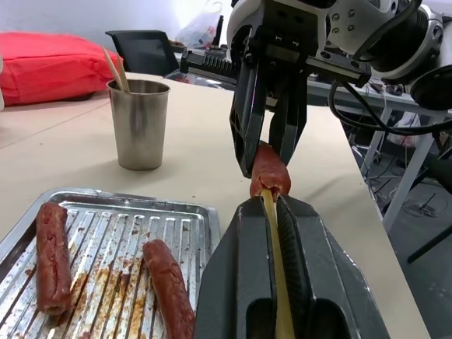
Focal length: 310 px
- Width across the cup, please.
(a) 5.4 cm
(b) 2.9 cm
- a
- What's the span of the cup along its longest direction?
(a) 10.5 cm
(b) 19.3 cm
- a
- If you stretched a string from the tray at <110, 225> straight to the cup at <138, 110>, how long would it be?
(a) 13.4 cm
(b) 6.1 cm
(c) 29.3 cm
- a
